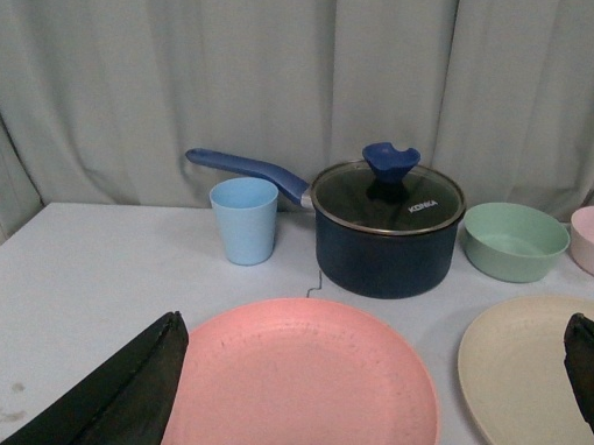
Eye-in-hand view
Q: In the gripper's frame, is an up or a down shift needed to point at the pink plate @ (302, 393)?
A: down
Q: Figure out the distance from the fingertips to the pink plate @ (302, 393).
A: about 320 mm
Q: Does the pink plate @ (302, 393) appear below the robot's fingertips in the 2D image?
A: yes
